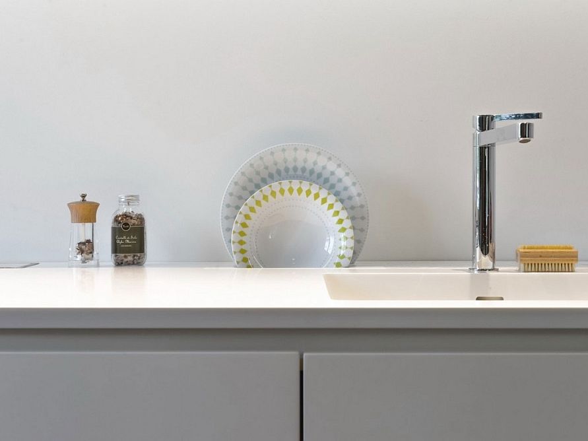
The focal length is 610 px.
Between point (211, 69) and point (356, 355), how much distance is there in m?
0.80

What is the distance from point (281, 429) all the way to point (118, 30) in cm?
94

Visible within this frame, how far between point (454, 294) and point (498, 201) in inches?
12.8

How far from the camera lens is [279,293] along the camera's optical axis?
79 cm

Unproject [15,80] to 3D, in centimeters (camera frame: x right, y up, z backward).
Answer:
(-59, 30, -130)

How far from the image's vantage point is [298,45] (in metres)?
1.28

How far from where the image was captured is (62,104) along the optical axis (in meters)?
1.29

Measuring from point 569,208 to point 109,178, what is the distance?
0.97 meters

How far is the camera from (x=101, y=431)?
68 cm

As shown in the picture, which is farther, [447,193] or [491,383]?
[447,193]

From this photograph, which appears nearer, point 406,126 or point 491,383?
point 491,383

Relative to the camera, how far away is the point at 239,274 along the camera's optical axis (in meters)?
1.03

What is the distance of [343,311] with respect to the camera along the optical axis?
0.67m

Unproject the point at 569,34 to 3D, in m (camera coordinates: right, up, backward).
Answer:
(0.58, 0.39, -1.28)

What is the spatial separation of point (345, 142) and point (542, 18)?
485mm

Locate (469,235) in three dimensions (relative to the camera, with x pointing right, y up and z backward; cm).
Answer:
(37, -3, -130)

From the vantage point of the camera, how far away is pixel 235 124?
4.24 feet

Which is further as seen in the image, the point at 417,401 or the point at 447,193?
the point at 447,193

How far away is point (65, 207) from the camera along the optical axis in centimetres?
131

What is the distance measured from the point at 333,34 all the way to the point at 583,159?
588mm

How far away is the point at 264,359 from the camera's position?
68cm
